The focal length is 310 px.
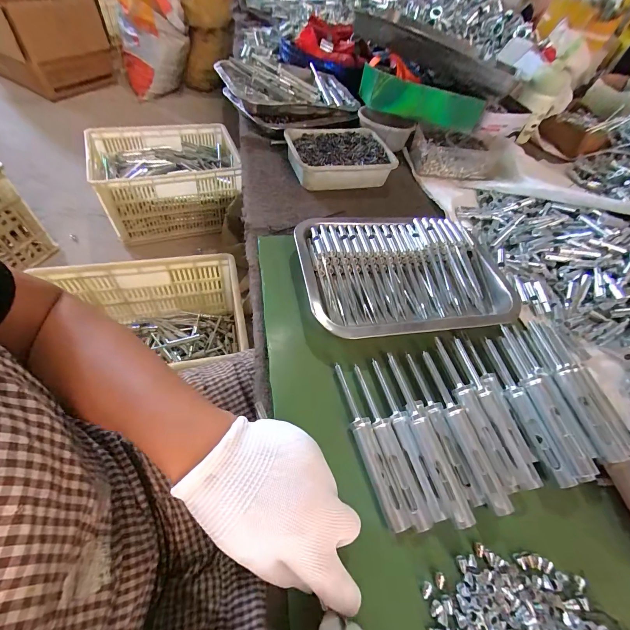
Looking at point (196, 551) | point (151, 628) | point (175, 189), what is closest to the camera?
point (151, 628)

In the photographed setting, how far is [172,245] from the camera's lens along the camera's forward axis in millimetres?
1154

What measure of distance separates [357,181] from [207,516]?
499 mm

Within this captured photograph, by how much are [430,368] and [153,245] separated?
1108 mm

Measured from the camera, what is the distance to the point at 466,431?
278 millimetres

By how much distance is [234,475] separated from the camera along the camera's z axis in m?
0.195

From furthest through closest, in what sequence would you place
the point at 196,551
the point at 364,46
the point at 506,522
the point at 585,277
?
the point at 364,46
the point at 585,277
the point at 196,551
the point at 506,522

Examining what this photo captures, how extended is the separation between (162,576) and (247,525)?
10.19 inches

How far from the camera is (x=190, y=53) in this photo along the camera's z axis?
5.176 feet

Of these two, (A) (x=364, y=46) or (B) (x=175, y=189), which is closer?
(A) (x=364, y=46)

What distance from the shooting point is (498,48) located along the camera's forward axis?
2.417 feet

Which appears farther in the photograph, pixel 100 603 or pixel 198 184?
pixel 198 184

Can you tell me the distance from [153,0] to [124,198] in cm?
116.7

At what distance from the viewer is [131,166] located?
3.398ft

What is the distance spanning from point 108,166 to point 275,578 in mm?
1224

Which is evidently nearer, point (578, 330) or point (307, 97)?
point (578, 330)

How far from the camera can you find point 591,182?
61.6 centimetres

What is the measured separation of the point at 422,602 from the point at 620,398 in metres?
0.322

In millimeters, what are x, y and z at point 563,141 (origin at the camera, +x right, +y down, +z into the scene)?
(555, -387, 692)

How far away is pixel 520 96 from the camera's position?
0.657 m

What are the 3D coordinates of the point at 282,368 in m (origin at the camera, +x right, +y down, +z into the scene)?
(-0.048, 0.078, 0.455)

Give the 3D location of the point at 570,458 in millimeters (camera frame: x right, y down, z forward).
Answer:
(221, 124, 268)

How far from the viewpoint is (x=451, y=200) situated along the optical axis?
530 millimetres
